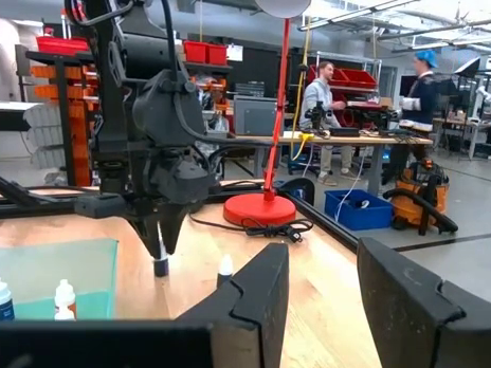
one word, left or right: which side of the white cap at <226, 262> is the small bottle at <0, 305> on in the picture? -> left
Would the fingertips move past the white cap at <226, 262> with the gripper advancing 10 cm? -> No.
